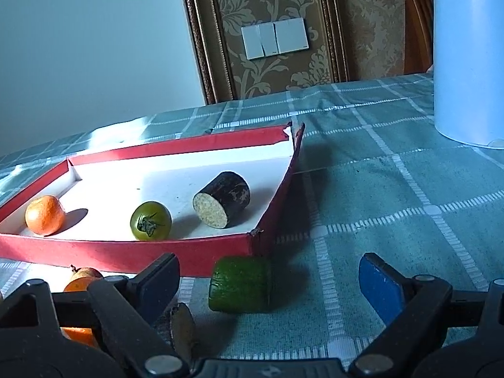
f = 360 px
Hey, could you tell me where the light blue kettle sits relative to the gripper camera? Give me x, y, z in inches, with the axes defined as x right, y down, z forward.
[8.9, -3.9, 11.7]
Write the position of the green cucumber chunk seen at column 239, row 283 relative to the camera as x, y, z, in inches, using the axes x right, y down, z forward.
[-0.6, 2.3, 7.2]
